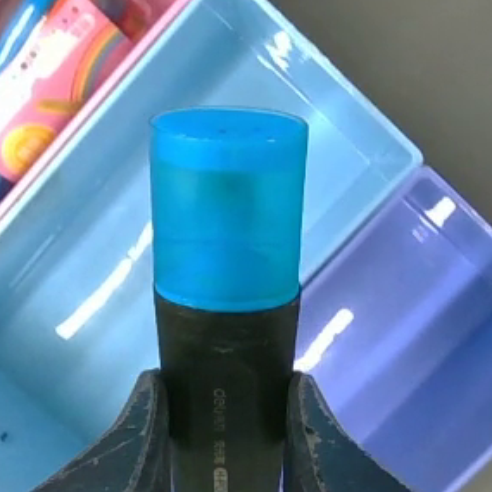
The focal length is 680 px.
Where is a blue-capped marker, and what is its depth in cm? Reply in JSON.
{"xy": [228, 166], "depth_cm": 10.5}
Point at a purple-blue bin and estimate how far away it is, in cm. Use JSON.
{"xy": [435, 344], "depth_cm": 25.9}
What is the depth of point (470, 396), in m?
0.226
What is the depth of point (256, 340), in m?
0.122
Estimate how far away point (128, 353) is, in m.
0.264
